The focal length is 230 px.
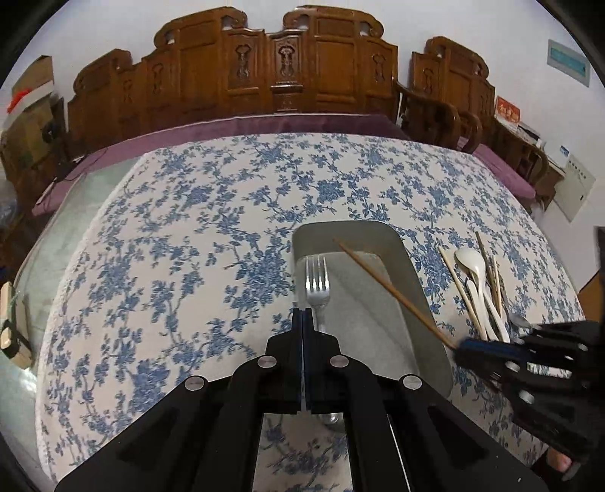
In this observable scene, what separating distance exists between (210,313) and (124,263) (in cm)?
17.5

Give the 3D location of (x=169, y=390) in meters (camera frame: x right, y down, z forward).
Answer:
(-0.135, 0.135, 0.179)

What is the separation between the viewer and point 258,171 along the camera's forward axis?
16.60 inches

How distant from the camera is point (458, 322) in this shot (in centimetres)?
23.5

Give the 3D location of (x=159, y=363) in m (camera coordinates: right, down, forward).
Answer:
(-0.153, 0.113, 0.196)

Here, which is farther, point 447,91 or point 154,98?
point 447,91

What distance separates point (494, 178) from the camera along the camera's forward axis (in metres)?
0.516

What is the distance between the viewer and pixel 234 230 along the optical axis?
1.051ft

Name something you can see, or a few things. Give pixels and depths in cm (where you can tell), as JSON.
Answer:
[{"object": "steel fork", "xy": [316, 287]}, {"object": "grey metal tray", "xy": [408, 265], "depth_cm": 22.7}, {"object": "brown chopstick", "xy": [389, 289]}, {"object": "purple cloth", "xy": [226, 126], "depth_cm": 88.3}]

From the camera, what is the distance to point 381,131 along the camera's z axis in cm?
90.2

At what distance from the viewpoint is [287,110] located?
1.010 metres

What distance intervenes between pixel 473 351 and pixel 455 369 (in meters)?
0.116

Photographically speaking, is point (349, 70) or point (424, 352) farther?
point (349, 70)

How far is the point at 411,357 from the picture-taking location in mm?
211

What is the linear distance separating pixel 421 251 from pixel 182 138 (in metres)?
1.021

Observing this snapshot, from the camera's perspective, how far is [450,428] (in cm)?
4.4

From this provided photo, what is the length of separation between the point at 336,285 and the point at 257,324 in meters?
0.099

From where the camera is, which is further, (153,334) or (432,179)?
(432,179)
